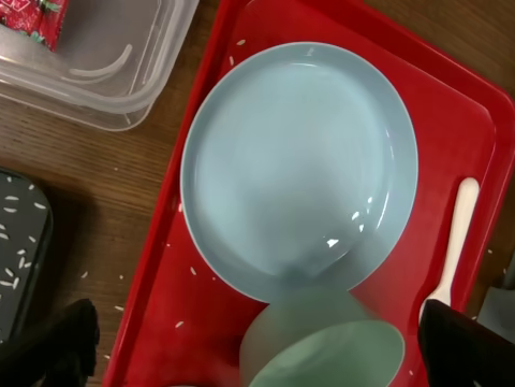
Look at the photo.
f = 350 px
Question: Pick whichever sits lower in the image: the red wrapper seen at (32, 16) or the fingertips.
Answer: The fingertips are lower in the image.

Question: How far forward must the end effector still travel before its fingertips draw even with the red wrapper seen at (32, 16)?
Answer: Projected onto the approach axis, the distance from the fingertips to the red wrapper seen at (32, 16) comes to 13.0 centimetres.

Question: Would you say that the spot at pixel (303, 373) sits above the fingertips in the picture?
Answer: No.

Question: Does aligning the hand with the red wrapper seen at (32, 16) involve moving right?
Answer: No.

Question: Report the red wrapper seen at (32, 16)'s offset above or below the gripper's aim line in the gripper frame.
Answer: In the end effector's frame, the vertical correction needed to align with the red wrapper seen at (32, 16) is 7.6 centimetres up.

